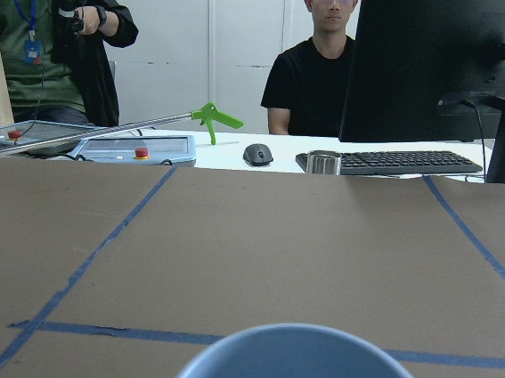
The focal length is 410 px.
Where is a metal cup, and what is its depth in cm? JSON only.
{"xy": [323, 162], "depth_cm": 68.7}
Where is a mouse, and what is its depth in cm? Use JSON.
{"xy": [257, 153], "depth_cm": 103.6}
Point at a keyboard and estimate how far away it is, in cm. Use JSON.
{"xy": [377, 162], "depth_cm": 100.9}
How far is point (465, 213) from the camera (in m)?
0.531
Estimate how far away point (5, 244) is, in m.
0.427
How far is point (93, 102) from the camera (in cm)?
164.4
